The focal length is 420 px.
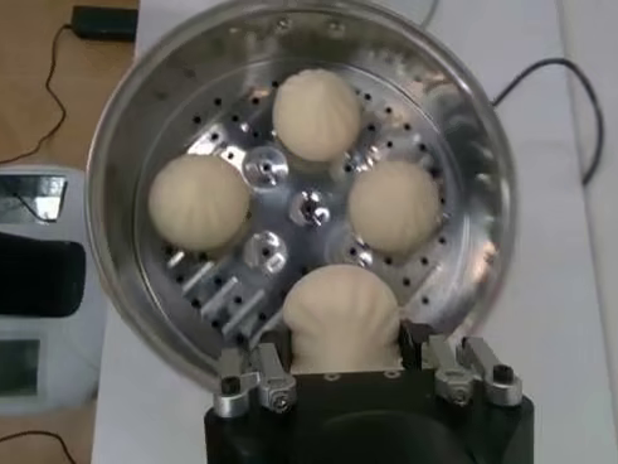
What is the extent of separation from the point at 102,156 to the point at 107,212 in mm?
38

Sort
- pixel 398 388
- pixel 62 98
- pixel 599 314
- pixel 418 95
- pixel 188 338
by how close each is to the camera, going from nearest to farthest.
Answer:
1. pixel 398 388
2. pixel 188 338
3. pixel 418 95
4. pixel 599 314
5. pixel 62 98

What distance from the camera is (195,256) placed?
1.122ft

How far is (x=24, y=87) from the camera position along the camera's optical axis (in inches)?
53.18

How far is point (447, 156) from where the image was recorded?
1.153ft

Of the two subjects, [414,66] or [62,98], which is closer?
[414,66]

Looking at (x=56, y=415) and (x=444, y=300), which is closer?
(x=444, y=300)

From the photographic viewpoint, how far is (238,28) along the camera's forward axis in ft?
1.079

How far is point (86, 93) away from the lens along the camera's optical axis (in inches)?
53.49

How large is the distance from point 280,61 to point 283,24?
0.117 ft

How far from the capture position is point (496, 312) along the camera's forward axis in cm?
49.8

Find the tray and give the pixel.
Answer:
(298, 207)

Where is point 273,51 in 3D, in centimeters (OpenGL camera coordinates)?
(-3.0, 15.6, -36.3)

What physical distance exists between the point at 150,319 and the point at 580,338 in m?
0.497

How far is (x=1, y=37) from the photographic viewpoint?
54.52 inches

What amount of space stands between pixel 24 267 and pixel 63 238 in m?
0.144

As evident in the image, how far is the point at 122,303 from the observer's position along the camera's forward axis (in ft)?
0.863

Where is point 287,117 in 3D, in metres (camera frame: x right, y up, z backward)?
(-0.017, 0.090, -0.332)
